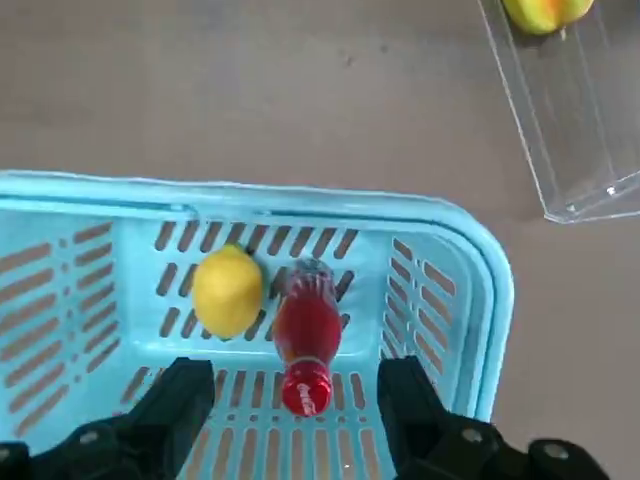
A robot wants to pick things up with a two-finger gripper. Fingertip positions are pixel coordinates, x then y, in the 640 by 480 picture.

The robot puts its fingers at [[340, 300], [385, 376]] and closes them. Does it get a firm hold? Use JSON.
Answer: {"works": false, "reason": "misses"}

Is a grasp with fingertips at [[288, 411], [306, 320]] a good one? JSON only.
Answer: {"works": true}

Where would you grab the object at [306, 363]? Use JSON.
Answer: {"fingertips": [[271, 354], [345, 369]]}

